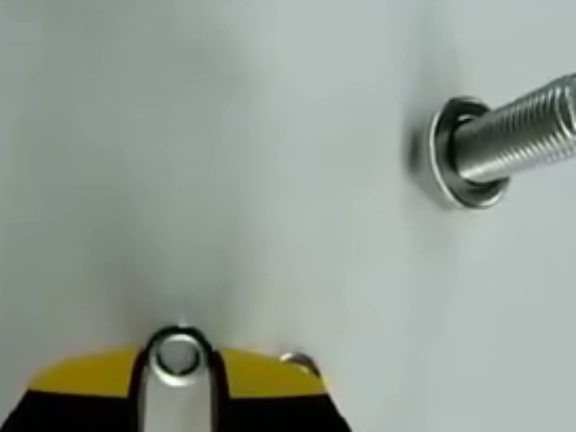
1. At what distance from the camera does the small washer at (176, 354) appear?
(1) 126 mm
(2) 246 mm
(1)
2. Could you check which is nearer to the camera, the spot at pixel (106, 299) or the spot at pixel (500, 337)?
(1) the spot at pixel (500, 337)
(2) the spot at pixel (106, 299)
(2)
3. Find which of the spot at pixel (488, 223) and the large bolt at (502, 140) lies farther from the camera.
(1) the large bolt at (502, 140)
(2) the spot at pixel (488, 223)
(2)
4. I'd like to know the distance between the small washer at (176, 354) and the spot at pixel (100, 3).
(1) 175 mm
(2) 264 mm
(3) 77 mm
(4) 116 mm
(4)
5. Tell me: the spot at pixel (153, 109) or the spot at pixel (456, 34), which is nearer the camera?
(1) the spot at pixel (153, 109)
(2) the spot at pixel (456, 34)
(1)
